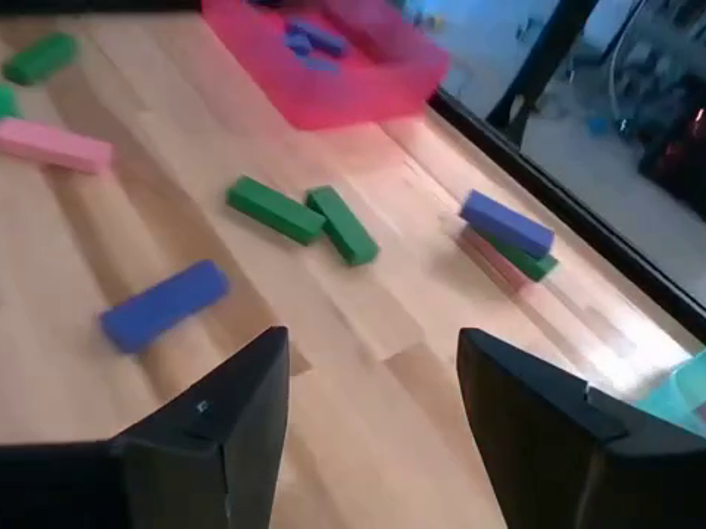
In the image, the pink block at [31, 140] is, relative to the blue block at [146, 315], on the left.
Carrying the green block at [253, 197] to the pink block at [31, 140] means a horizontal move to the left in the frame.
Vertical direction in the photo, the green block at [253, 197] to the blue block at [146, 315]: down.
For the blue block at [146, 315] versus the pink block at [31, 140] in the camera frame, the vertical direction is down.
